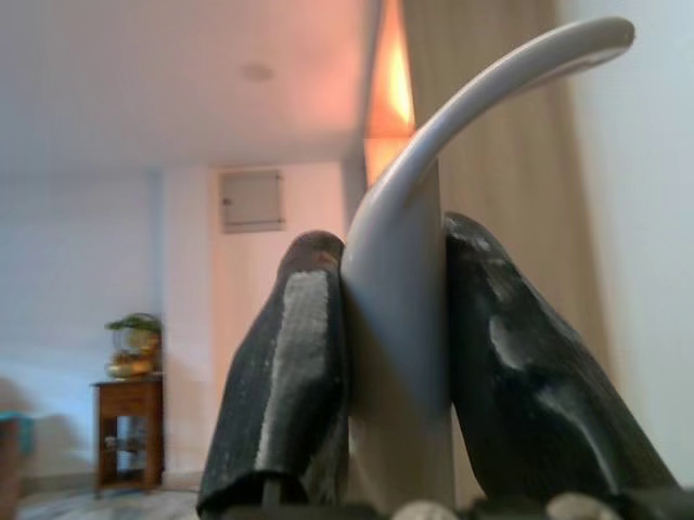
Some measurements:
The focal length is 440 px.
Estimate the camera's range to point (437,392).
approximately 3.0 inches
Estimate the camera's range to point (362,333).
approximately 2.9 inches
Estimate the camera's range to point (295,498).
approximately 2.9 inches
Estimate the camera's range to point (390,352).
approximately 2.9 inches
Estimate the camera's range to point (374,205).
approximately 2.9 inches
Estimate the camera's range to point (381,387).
approximately 2.9 inches
